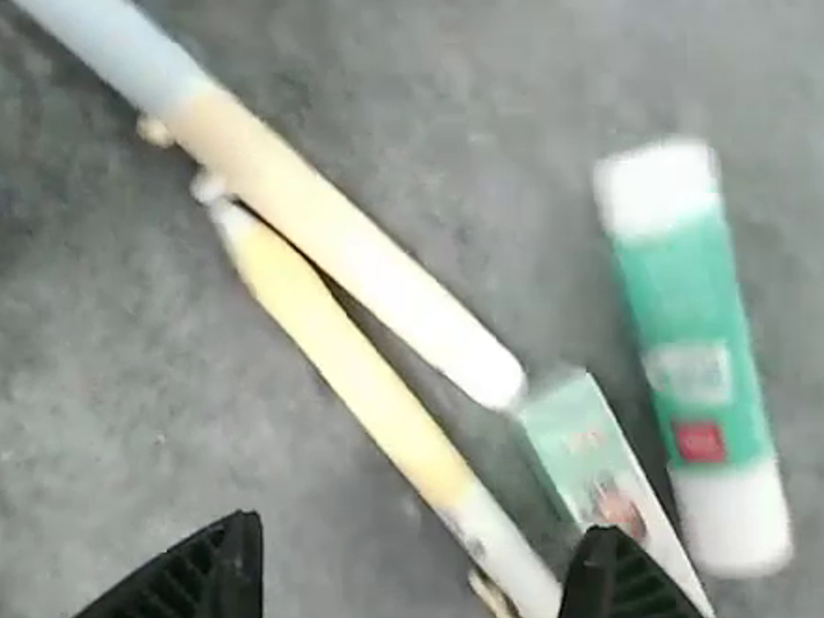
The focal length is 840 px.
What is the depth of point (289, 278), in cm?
15.4
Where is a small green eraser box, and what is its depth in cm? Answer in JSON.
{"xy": [581, 456], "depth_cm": 16.3}
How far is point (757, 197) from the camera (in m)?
0.176
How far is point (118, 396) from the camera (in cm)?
16.0
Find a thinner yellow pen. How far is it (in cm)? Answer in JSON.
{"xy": [354, 375], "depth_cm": 16.0}
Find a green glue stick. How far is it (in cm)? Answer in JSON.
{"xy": [690, 356], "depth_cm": 16.1}
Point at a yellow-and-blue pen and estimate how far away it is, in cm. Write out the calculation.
Pixel: (281, 178)
Endpoints: (226, 188), (276, 134)
Size in pixels = sqrt((276 - 226)**2 + (188 - 134)**2) = 74 px
Real size ~ 1.3 cm
Depth = focal length * real size / size in pixels = 840 * 1.3 / 74 = 14.8 cm
